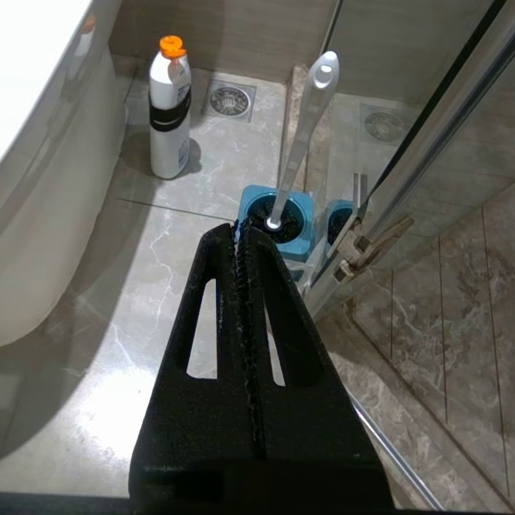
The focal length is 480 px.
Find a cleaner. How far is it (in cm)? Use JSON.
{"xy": [171, 79], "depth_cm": 66.6}
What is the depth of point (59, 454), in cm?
63.4
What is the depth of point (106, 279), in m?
0.763
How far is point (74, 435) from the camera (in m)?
0.648
